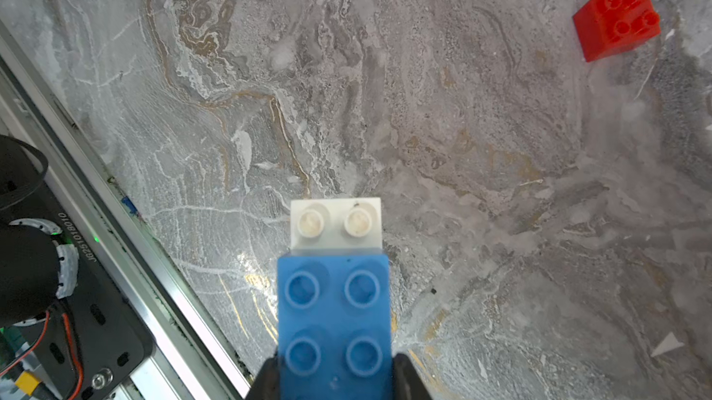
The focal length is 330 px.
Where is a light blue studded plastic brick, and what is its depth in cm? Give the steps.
Position in the image: (335, 353)
Edge pixels: (280, 371), (391, 368)
Apparent span = sqrt((391 - 280)**2 + (371 - 368)**2) = 111 px
Actual span ~ 2.9 cm
Depth = focal length * actual span / apparent span = 330 * 2.9 / 111 = 8.6 cm
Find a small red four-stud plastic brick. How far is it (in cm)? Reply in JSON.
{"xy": [617, 21], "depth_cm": 19.6}
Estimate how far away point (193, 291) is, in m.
0.23
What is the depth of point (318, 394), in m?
0.08
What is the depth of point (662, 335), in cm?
20.2
